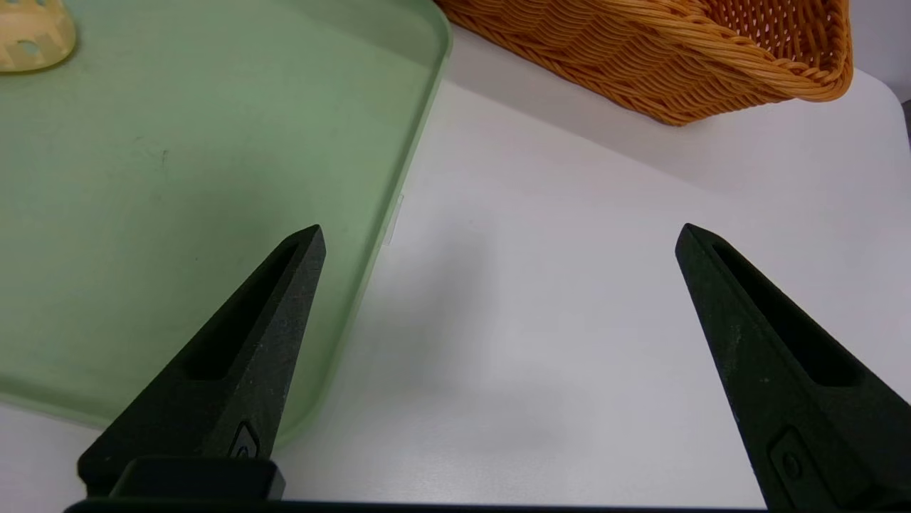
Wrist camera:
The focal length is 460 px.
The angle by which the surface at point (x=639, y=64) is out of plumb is 20°.
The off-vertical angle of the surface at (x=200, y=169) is 89°.
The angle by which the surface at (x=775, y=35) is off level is 67°.
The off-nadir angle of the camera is 26°.
